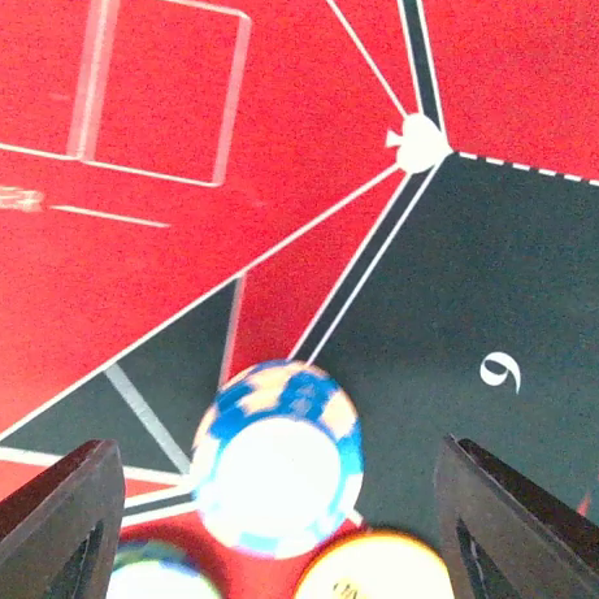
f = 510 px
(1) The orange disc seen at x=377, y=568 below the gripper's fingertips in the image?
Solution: Yes
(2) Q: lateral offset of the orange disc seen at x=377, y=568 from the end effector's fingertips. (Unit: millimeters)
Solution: Right: 28 millimeters
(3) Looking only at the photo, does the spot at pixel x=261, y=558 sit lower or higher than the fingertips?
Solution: Lower
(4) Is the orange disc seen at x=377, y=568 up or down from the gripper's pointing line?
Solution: Down
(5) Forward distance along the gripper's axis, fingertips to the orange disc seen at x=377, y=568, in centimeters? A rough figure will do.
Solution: 2 centimeters
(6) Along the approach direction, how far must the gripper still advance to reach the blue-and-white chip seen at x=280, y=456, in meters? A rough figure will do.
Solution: 0.02 meters
